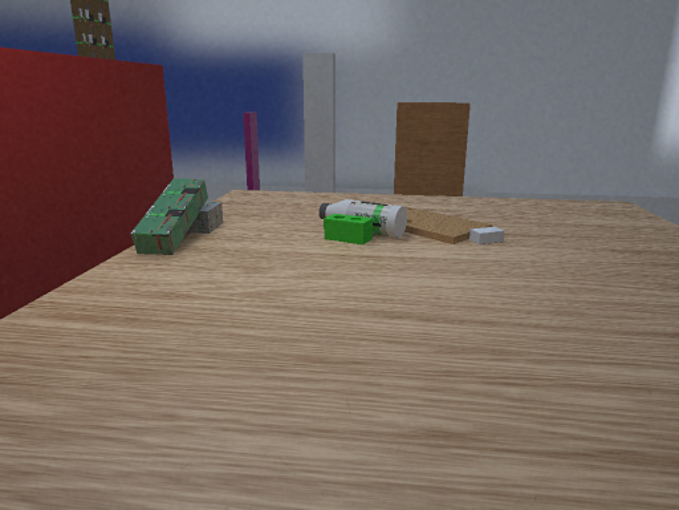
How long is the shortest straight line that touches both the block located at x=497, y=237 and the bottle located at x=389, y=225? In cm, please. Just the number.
10.8
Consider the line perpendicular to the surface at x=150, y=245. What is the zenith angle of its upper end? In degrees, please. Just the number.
72
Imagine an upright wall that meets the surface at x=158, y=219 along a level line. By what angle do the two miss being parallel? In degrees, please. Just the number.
72
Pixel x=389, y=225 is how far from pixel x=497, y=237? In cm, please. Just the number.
17.9
